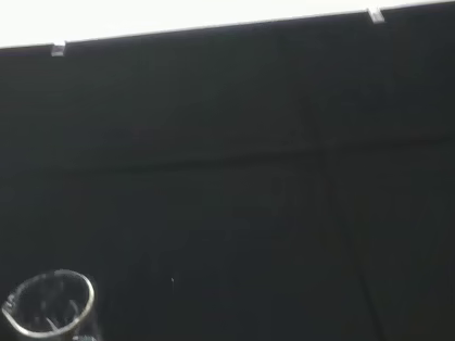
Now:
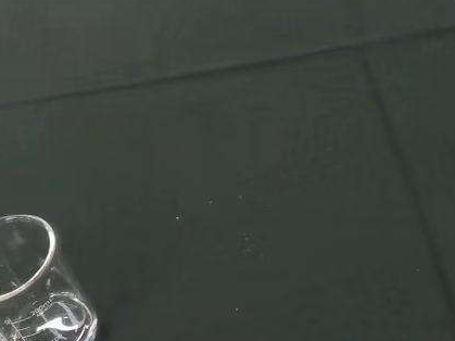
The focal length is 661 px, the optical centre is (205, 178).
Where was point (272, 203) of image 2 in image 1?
[248, 271]
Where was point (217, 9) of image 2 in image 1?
[199, 110]
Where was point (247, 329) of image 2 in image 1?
out of view
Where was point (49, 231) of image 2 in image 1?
[89, 286]
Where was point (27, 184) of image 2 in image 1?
[42, 246]
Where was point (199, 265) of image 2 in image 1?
[191, 318]
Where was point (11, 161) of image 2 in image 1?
[26, 226]
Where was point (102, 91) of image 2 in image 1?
[103, 172]
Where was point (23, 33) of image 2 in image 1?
[30, 117]
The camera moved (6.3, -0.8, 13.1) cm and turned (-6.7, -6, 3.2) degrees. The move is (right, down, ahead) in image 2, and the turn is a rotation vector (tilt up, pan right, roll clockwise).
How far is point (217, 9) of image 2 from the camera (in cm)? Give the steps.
Same point in image 1: (199, 110)
Lens distortion: small
Corrected for the turn = (199, 110) rotated by (6.7, 6, -3.2) degrees = (263, 29)
Disparity in x = 263 - 217 = 46 px
Pixels from centre = 263 - 205 = 58 px
Depth = (focal length * move right - pixels from centre * move ahead) / disparity = (661 * 6.3 - 58 * 13.1) / 46 = (4164.3 - 759.8) / 46 = 3404.5 / 46 = 74.0 cm
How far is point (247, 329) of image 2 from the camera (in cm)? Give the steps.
Same point in image 1: out of view, so can't triangulate
Estimated depth ≈ 45.4 cm
